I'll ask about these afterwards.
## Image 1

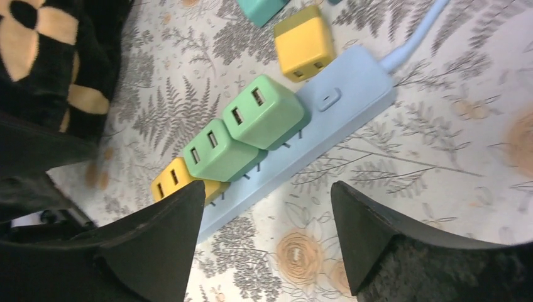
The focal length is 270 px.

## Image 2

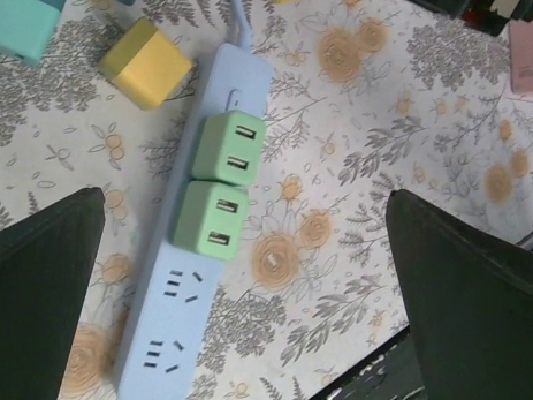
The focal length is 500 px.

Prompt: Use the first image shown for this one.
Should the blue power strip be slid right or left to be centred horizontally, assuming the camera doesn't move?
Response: Left

